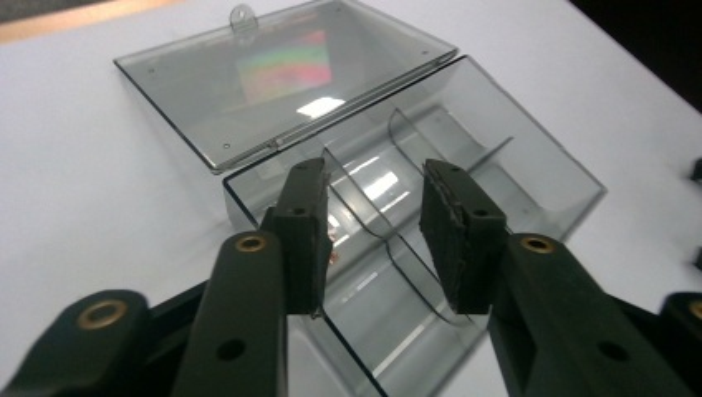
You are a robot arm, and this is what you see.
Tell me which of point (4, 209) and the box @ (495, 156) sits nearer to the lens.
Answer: Point (4, 209).
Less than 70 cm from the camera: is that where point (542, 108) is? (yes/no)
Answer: Yes.
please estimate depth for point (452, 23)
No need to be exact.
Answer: About 33 cm.
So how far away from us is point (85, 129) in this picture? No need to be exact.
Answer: About 20 cm.
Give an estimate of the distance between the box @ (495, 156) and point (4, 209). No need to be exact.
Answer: About 28 cm.
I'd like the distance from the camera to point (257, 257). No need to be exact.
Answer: About 7 cm.
